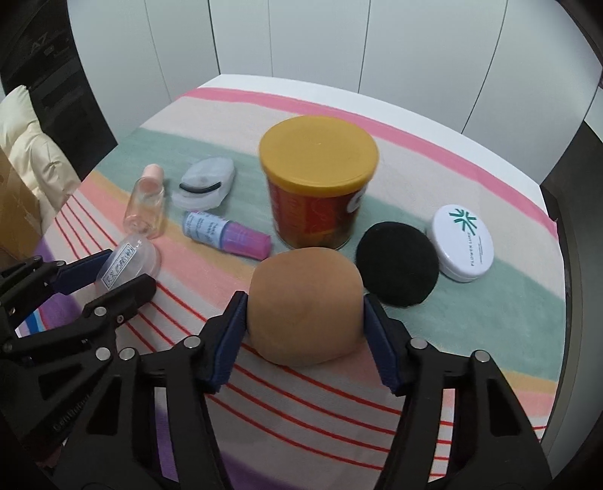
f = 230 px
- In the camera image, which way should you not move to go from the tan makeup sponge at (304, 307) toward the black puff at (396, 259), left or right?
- left
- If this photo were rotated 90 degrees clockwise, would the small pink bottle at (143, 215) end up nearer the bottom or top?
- top
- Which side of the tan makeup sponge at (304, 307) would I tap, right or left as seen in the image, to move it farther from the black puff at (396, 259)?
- right
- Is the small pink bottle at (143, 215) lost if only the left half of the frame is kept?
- no
